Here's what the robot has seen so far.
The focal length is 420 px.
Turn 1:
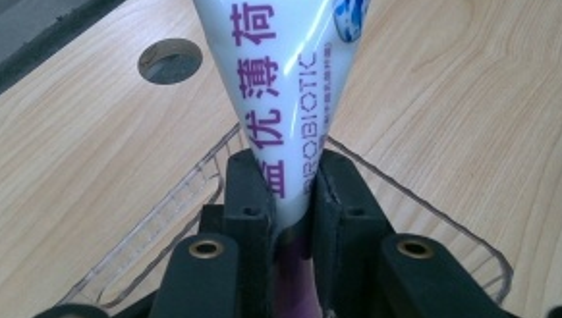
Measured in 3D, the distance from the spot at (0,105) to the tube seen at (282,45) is 29.4 cm.
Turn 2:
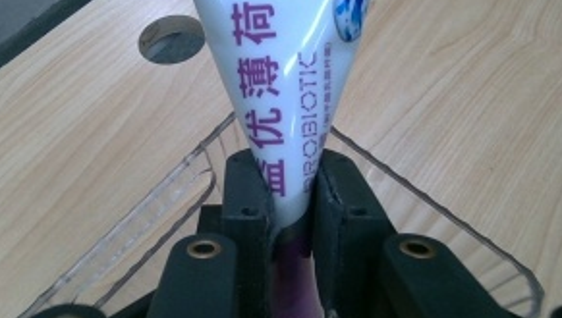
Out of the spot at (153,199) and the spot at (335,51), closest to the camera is the spot at (335,51).
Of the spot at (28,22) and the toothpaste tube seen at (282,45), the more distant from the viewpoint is the spot at (28,22).
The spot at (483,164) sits 24.1 cm from the camera.
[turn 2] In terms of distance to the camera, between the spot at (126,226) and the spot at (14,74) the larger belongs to the spot at (14,74).
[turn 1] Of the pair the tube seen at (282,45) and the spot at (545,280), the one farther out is the spot at (545,280).
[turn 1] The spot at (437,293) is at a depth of 6.3 cm.
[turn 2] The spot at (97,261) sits 21.2 cm from the camera.
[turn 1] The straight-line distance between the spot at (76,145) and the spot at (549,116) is 30.8 cm.
